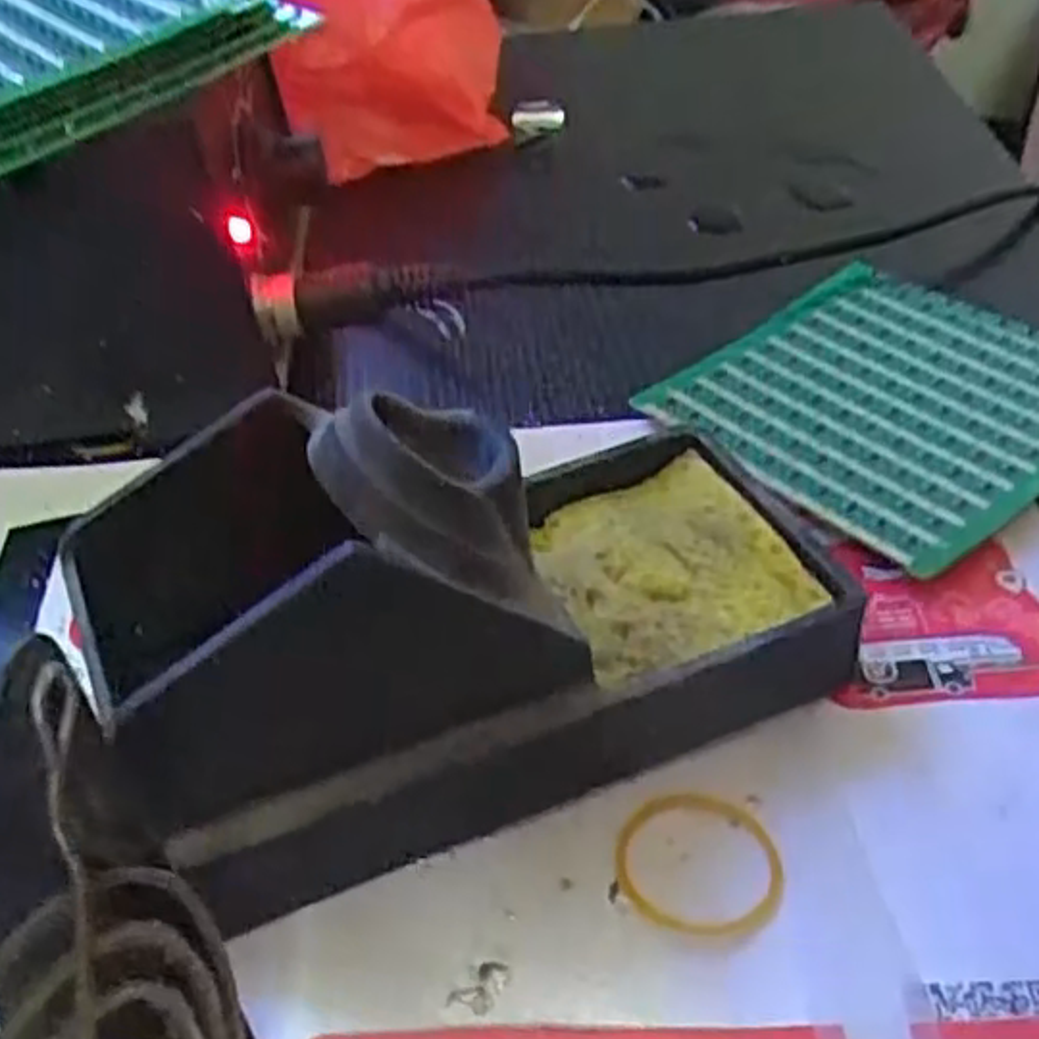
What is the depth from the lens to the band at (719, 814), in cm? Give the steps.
Opposite edges: (614, 867), (784, 867)
Actual size across the line of sight ≈ 3.3 cm
Size in the image = 784 - 614 = 170 px
Focal length ≈ 1110 px
Depth = focal length × actual size / size in the image = 1110 × 3.3 / 170 = 21.5 cm
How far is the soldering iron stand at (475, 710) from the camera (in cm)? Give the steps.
Opposite edges: (121, 787), (793, 519)
Actual size across the line of sight ≈ 14.0 cm
Size in the image = √((793 - 121)² + (787 - 519)²) = 723 px
Depth = focal length × actual size / size in the image = 1110 × 14.0 / 723 = 21.5 cm
